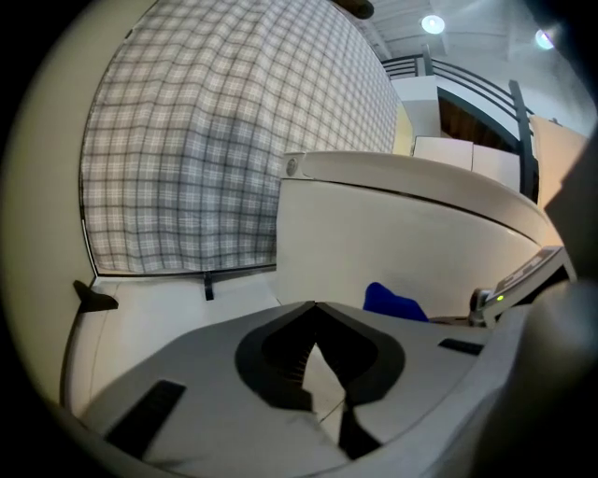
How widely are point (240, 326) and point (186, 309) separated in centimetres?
45.9

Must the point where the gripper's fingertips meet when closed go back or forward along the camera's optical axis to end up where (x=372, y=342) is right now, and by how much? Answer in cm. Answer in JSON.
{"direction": "back", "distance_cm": 5.5}

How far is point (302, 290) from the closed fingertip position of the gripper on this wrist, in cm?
28.3

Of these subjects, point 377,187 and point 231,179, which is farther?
point 231,179

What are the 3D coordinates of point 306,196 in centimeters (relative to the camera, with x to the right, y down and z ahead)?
(1.3, -9.4, 31.7)

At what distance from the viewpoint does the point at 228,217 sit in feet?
1.563

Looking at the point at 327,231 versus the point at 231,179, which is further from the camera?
the point at 231,179

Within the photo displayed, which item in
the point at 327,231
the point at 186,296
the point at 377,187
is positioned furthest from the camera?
the point at 186,296

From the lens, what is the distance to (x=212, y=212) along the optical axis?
1.432 ft

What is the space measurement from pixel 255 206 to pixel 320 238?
0.334 m

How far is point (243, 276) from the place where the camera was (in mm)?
587

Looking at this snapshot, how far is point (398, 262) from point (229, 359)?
0.222 metres

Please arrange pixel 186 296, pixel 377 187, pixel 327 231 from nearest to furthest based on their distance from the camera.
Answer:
pixel 377 187
pixel 327 231
pixel 186 296

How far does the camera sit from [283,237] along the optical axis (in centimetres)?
41.3

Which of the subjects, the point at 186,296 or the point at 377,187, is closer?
the point at 377,187

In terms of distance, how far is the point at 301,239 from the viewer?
0.352 metres

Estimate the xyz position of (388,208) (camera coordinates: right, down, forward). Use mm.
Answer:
(127, -42, 186)

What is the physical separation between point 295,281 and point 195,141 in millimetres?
530

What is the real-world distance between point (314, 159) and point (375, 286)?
0.881 feet

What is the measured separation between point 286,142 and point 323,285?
54.1 cm

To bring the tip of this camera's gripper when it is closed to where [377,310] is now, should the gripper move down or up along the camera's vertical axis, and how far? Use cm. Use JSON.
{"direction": "down", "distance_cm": 3.9}

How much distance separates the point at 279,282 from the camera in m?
0.470

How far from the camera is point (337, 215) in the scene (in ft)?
0.846

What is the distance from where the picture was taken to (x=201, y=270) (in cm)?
45.6

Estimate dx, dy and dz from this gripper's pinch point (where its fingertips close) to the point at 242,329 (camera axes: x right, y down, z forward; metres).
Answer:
(-0.041, -0.002, -0.043)

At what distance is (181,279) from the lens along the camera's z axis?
0.436 metres

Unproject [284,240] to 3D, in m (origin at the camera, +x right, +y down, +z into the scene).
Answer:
(-0.050, 0.009, 0.412)
